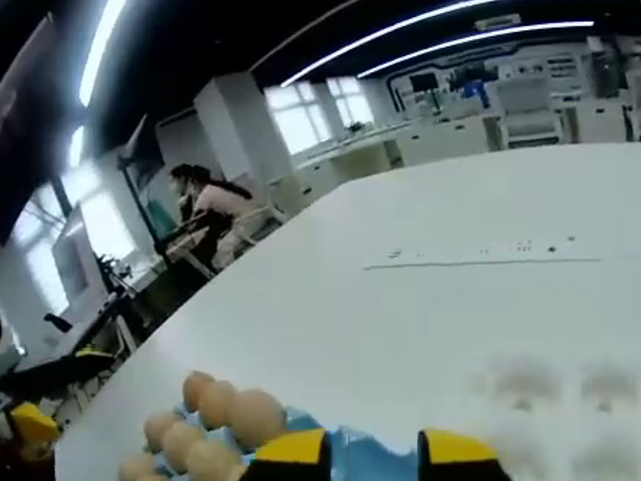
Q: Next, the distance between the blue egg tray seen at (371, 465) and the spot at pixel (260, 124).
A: 180.2 inches
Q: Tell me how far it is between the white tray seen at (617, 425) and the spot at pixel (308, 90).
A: 258.6 inches
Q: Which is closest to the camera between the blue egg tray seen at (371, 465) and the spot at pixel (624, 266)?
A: the blue egg tray seen at (371, 465)
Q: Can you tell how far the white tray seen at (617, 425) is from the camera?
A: 3.1 inches
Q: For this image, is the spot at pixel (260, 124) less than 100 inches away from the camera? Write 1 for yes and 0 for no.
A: 0
